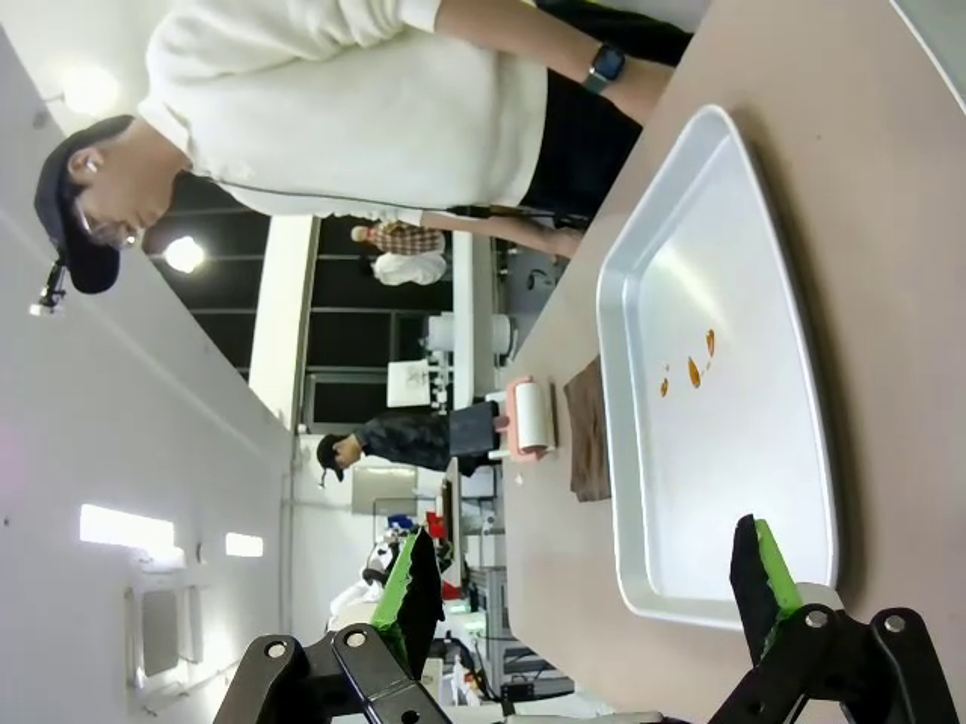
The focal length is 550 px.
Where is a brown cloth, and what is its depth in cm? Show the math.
Location: (584, 391)
Edges: (582, 371), (591, 500)
Size in the image = sqrt((591 - 582)^2 + (500 - 371)^2) = 129 px
True size: about 16.2 cm
Depth = focal length * true size / size in the image = 550 * 16.2 / 129 = 69.1 cm
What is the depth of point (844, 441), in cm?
24.5
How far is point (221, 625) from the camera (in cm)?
343.6
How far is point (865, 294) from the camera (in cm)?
22.9
